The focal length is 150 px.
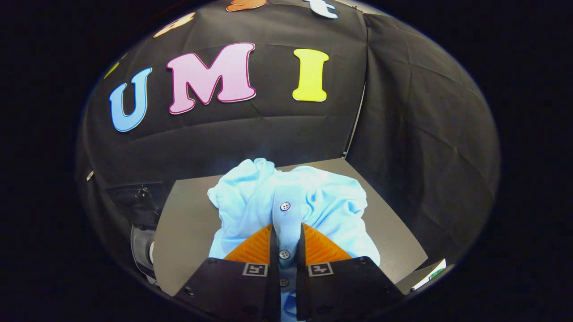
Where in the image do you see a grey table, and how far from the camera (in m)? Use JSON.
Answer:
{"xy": [188, 223], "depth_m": 0.160}

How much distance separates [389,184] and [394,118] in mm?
355

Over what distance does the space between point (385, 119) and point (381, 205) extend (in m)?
0.540

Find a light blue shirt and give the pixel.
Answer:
[331,201]

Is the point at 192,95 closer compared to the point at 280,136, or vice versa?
the point at 192,95

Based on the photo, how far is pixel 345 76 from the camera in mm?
507

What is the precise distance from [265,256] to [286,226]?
0.043m

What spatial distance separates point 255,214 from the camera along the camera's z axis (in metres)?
0.146

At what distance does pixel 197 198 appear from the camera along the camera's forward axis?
8.20 inches

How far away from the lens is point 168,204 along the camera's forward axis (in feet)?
0.605

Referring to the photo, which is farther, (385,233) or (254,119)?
(254,119)

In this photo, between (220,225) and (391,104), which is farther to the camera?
(391,104)

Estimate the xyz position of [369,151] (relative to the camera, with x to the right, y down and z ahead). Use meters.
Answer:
(0.398, -0.089, 0.668)

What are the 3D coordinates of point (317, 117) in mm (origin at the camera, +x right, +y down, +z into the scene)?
(119, -255, 621)

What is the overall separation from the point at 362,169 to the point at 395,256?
2.227 feet

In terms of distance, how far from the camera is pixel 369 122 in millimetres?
612

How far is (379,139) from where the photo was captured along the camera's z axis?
0.596 meters

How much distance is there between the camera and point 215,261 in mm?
60

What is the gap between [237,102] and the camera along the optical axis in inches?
19.08
